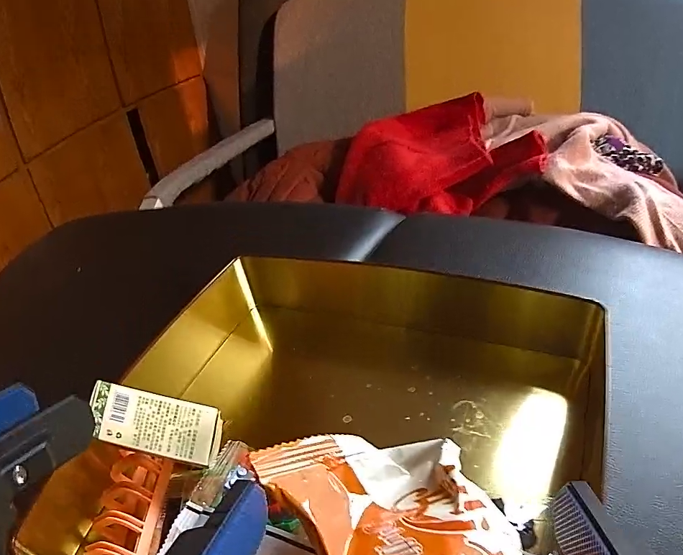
Query: how far away is point (479, 500) from point (352, 347)
In mm, please.
Result: Straight line: 195 millimeters.
Query: What's farther from the viewpoint: point (177, 74) or point (571, 103)?
Result: Point (177, 74) is deeper.
Query: Give me the range from the camera to point (479, 500). In mm, please.
Result: I'd estimate 127 millimeters.
Query: Is the gap between the camera and point (352, 347) smaller than 560 millimeters? Write 1 for yes and 0 for no.
Result: 1
Query: Check whether point (561, 305) lies at a greater depth than point (134, 541). Write 1 for yes and 0 for no.
Result: 1
